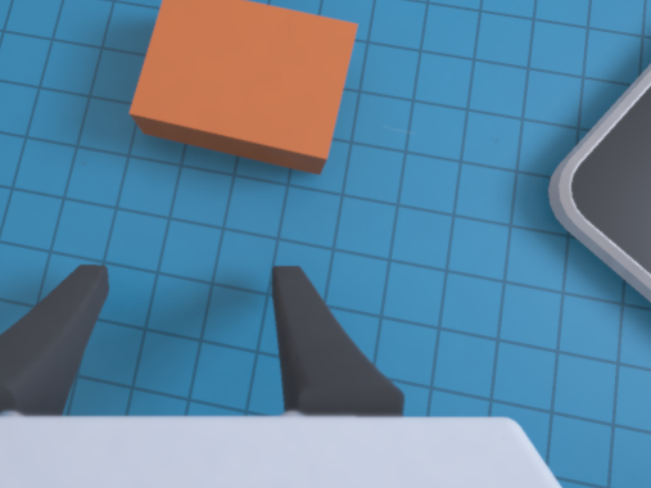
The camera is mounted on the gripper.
(1) Please tell me how far I should go up or down in the tool frame to center on the block.
A. 43 millimeters down B. 43 millimeters up
Solution: B
(2) Please tell me how far I should go up or down in the tool frame to center on pixel x=366, y=147.
A. 26 millimeters down B. 26 millimeters up
Solution: B
(3) How far must the end effector move forward until its tips are level with the block?
Solution: 13 millimeters.
(4) I need to line up with the block. How far sideways?
Solution: 12 millimeters right.
